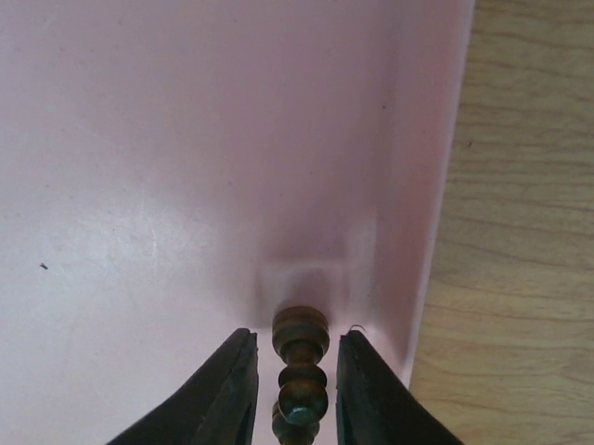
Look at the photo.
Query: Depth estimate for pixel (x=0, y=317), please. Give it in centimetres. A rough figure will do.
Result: ~10 centimetres
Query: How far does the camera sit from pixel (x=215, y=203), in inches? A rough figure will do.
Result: ~3 inches
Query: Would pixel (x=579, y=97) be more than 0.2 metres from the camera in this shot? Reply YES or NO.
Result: NO
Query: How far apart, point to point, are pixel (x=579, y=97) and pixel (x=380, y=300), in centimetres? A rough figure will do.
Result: ~7 centimetres
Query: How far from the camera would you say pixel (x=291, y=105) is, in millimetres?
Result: ~75 millimetres
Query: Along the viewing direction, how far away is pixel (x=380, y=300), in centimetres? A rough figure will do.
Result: ~10 centimetres
